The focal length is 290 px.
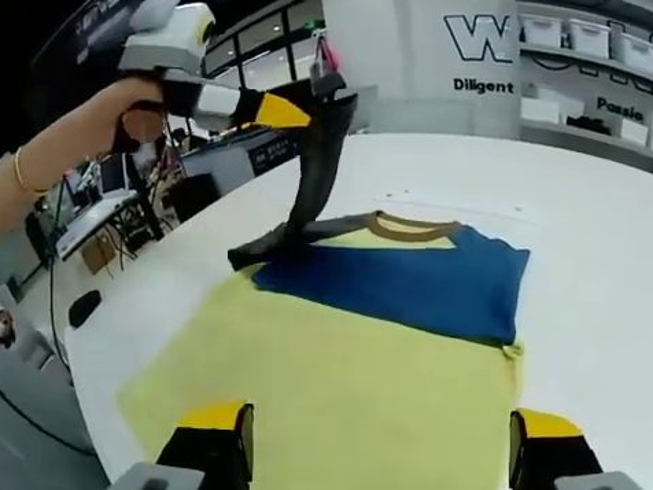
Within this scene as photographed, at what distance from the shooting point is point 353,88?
235.9 cm

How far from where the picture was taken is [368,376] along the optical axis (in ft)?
0.699

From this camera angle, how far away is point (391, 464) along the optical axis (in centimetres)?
14.6

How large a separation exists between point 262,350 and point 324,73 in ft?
8.628

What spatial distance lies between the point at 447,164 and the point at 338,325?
1.715 feet

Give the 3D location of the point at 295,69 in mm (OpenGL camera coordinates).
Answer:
(-491, 2306, -3298)

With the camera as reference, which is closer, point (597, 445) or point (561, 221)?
point (597, 445)

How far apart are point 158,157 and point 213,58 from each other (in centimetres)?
217.6

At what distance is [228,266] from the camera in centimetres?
42.4

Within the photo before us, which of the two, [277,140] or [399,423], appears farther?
[277,140]

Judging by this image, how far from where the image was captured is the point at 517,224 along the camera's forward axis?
1.160 ft

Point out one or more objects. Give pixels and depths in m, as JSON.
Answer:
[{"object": "yellow-and-blue garment", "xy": [373, 347], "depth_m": 0.237}]

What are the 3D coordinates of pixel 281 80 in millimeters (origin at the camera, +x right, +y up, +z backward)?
(-686, 2252, -3485)

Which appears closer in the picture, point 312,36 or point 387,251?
point 387,251

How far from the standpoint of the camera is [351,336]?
25.4 cm

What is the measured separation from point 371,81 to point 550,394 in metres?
2.635

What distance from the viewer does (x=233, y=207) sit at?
0.665 metres

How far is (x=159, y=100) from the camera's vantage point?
187 mm
